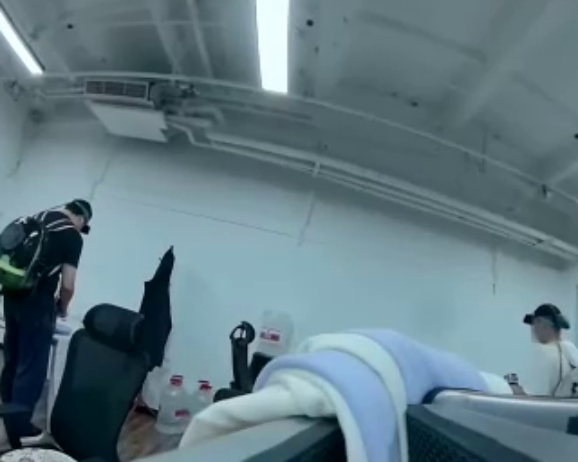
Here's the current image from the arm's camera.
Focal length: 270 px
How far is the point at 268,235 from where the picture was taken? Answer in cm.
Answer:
282.0
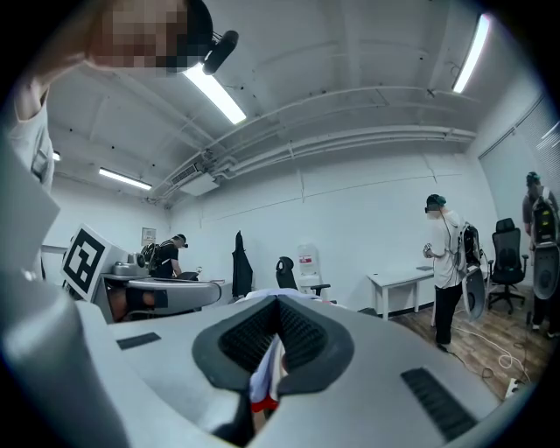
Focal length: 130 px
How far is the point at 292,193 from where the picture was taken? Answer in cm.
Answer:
218.0
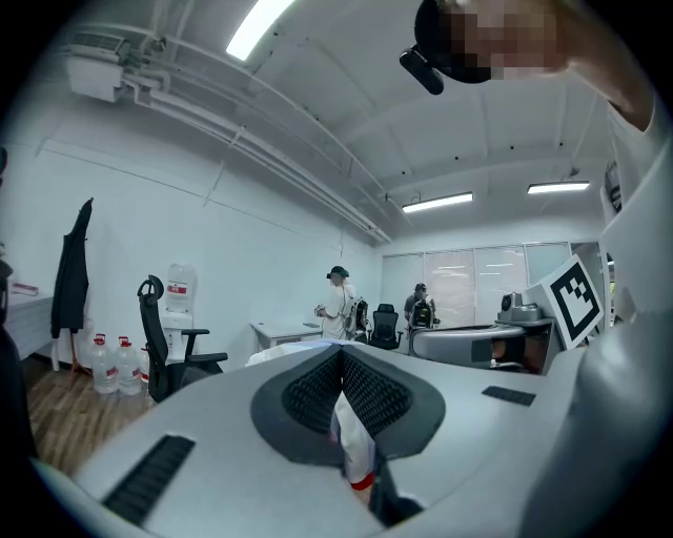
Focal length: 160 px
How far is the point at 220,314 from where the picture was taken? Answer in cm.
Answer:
148.2
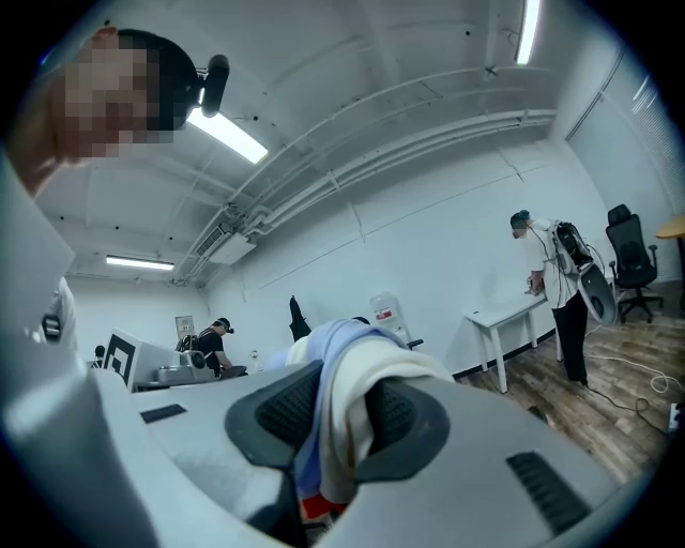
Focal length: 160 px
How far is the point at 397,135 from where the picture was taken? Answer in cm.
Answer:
175.3
